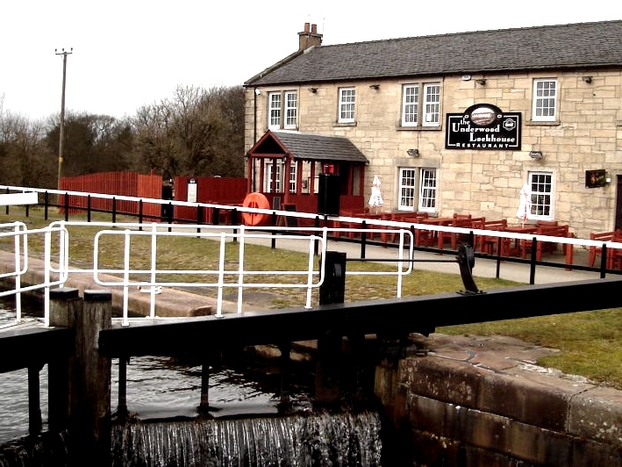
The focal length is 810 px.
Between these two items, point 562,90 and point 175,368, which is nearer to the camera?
point 175,368

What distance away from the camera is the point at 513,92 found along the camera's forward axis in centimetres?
2139

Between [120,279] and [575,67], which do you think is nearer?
[120,279]

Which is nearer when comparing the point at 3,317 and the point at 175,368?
the point at 175,368

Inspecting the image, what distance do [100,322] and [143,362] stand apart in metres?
2.70

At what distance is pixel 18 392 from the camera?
904 cm

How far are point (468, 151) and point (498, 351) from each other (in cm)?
1484

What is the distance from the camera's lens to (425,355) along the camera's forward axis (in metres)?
7.91

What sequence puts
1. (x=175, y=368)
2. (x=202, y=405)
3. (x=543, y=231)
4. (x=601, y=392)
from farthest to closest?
(x=543, y=231) → (x=175, y=368) → (x=202, y=405) → (x=601, y=392)

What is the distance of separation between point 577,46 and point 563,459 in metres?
16.9

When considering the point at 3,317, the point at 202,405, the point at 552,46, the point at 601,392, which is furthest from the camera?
the point at 552,46

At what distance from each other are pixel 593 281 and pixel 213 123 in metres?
33.2

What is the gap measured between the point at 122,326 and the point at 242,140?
4618 cm

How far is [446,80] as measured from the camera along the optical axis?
22884 mm

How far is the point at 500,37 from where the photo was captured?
2405cm

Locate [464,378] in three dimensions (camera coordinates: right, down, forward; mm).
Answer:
(1390, 1314, 7299)

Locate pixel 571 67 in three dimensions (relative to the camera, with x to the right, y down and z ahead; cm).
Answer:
(652, -416, 2015)

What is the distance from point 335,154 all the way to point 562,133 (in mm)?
6699

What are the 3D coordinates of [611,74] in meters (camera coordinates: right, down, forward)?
(7.34, -3.88, 19.60)

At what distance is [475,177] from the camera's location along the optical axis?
2212 cm

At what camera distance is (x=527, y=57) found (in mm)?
21596

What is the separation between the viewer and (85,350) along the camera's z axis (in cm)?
744

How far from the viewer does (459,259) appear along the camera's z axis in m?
8.11
